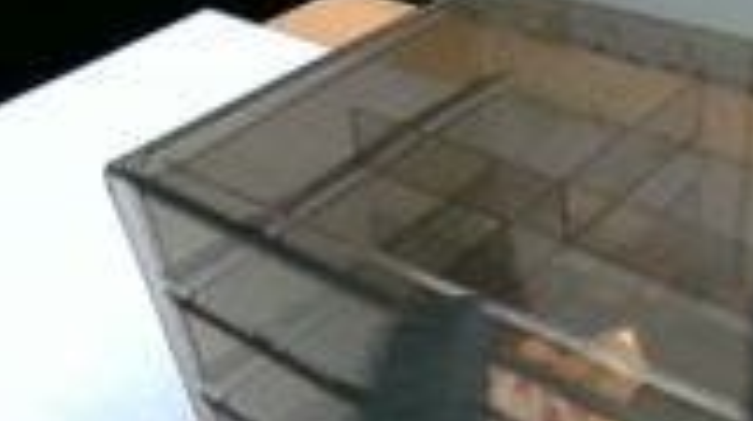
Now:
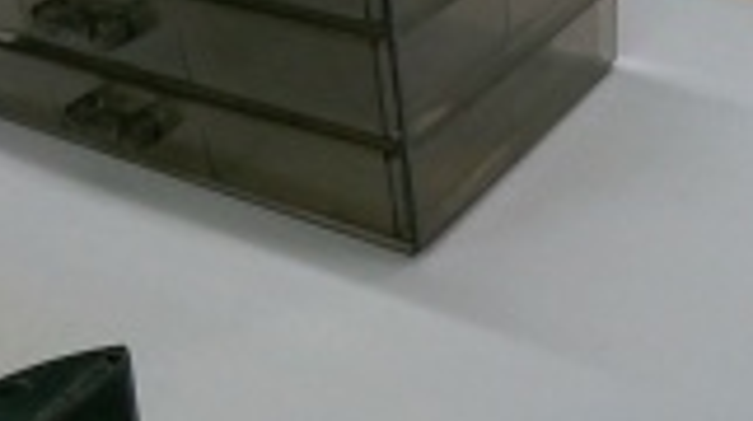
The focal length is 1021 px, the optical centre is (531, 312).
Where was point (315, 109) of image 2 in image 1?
out of view
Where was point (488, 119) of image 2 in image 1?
out of view
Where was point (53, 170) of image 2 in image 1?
out of view
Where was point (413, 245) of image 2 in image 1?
out of view
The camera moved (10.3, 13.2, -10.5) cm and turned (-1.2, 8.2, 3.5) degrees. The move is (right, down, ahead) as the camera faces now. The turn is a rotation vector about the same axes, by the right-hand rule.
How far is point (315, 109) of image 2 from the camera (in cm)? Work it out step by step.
Same point in image 1: out of view, so can't triangulate
Depth by eye ≈ 28.4 cm
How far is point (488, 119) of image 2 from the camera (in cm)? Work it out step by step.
Same point in image 1: out of view, so can't triangulate
Depth by eye ≈ 30.9 cm
